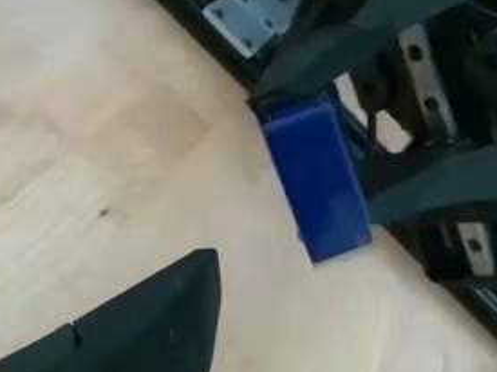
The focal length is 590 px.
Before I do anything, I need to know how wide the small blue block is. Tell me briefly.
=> 0.016 m
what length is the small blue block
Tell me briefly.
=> Looks like 0.036 m.
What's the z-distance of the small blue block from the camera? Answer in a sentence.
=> The depth is 0.131 m.
